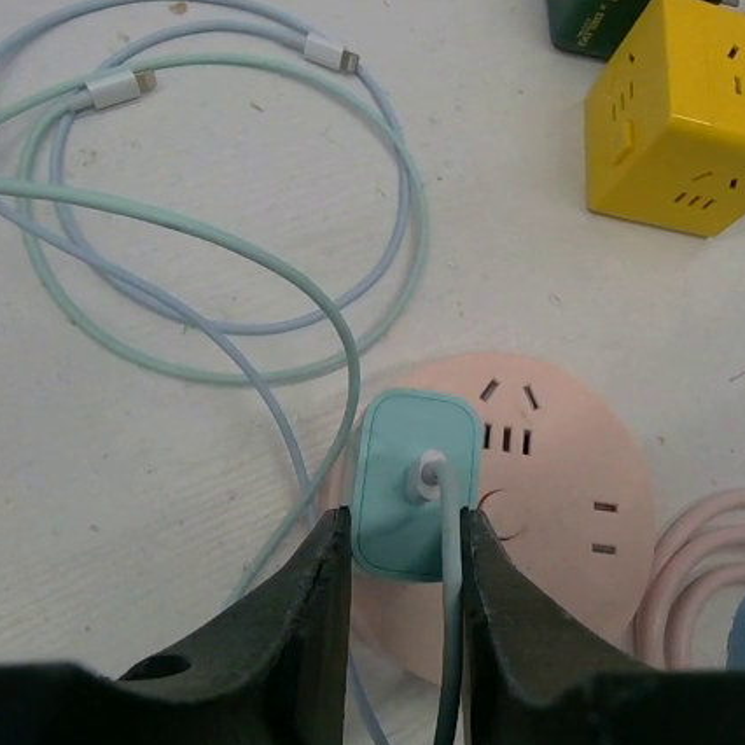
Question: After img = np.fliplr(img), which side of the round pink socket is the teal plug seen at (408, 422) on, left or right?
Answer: right

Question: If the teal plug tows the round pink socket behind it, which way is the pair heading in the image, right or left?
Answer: left

